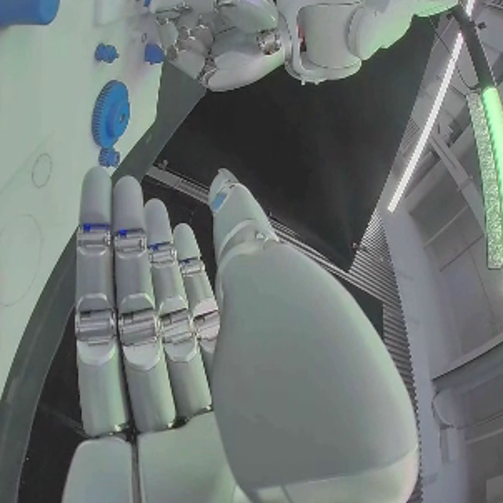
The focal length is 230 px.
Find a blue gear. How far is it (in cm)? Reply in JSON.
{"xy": [112, 110], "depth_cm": 19.1}
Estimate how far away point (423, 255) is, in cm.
218.5
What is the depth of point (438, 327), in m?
1.67
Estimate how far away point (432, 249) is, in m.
2.35
